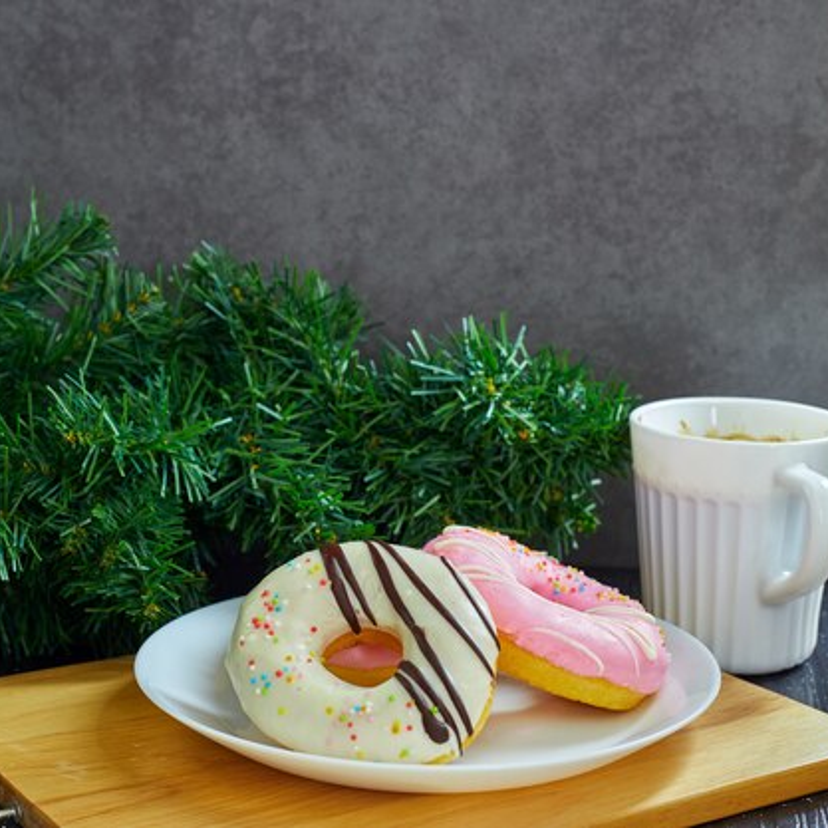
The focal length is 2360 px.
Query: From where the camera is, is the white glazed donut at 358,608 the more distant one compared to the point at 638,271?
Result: No.
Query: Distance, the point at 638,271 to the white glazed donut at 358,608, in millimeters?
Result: 275 millimeters.
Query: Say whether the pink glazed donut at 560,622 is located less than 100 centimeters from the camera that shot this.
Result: Yes.
